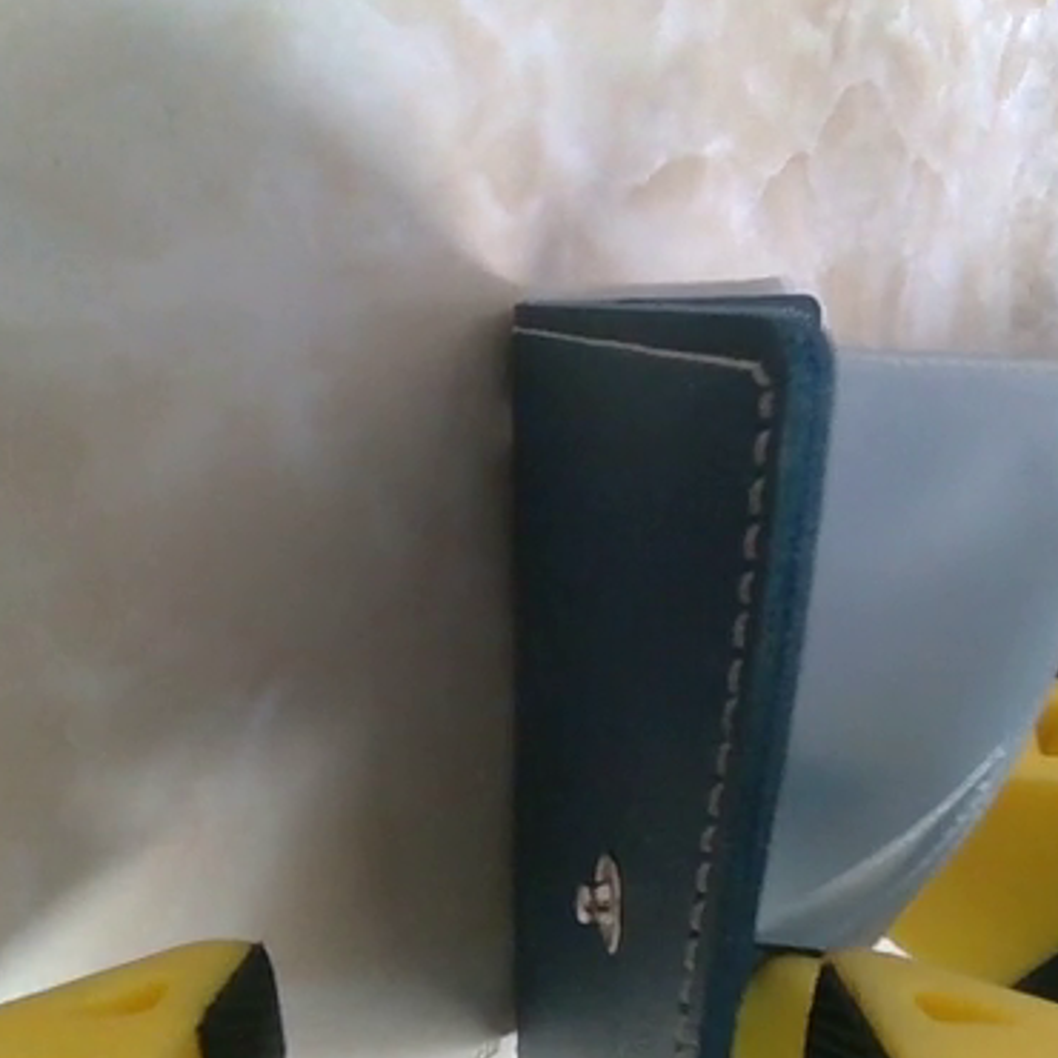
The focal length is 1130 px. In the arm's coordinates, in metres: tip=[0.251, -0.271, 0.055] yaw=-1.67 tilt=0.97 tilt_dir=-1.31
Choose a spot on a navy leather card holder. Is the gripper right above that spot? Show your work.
Navy leather card holder: pixel (670, 421)
Spot straight below the gripper: (223, 876)
Offset right in the image: about 0.007 m
Offset up in the image: about 0.048 m
Image right, in the arm's axes = (cos(yaw), sin(yaw)) = (cos(-1.67), sin(-1.67)) = (-0.099, -0.995)
Image up, in the arm's axes = (-sin(yaw), cos(yaw)) = (0.995, -0.099)
Move = offset right * image right + offset up * image up = 0.007 * (-0.099, -0.995) + 0.048 * (0.995, -0.099) = (0.047, -0.012) m
Target = tip + move = (0.251, -0.271) + (0.047, -0.012) = (0.298, -0.283) m
Length of the move = sqrt(0.047^2 + (-0.012)^2) = 0.049 m
Lined up (within 0.02 m)? 0.049 >= 0.02, so no
